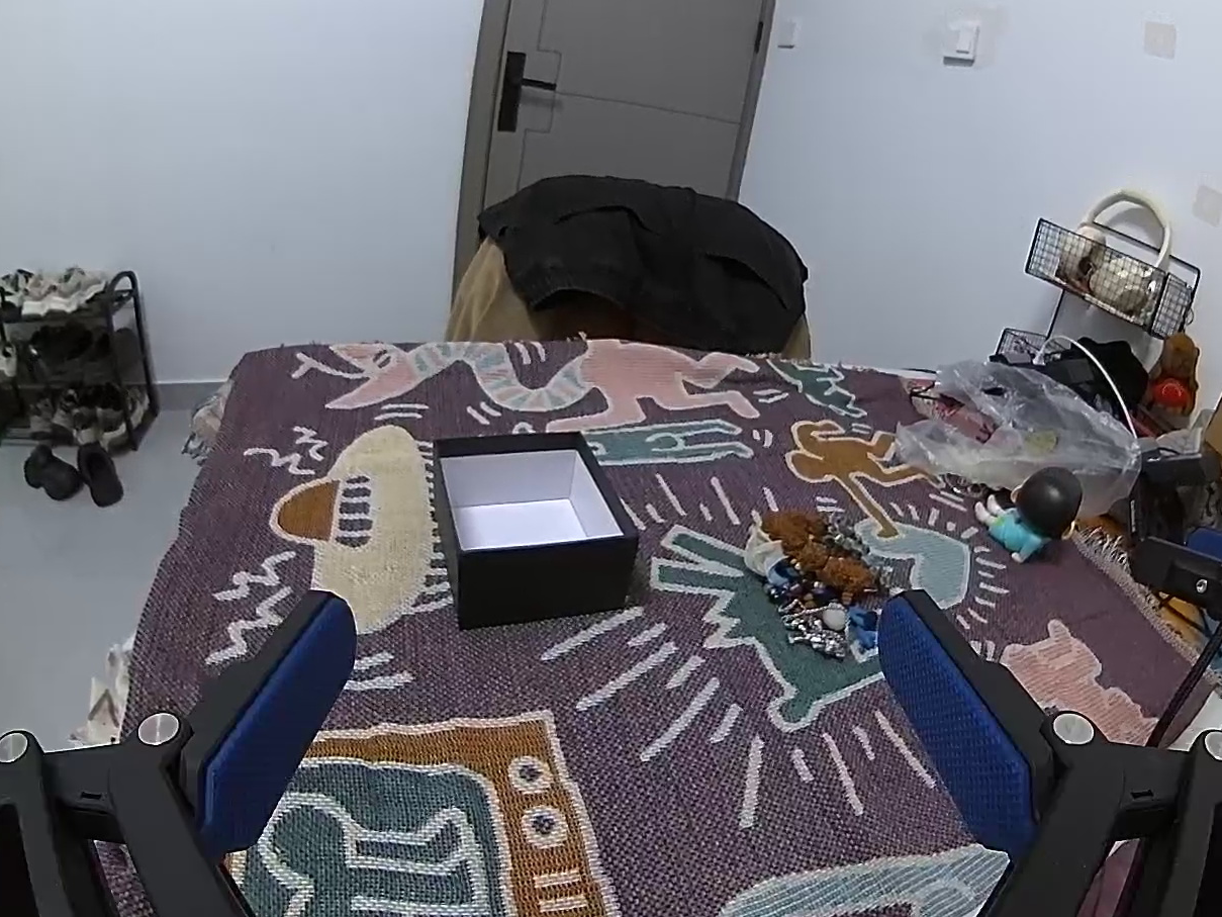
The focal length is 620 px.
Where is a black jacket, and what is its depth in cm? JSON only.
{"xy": [689, 263], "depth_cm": 87.8}
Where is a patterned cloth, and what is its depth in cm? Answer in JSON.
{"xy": [650, 811], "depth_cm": 25.3}
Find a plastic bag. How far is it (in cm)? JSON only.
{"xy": [1015, 423], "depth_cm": 57.5}
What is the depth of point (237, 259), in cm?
156.0
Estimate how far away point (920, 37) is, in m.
1.12
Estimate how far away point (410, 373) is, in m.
0.59
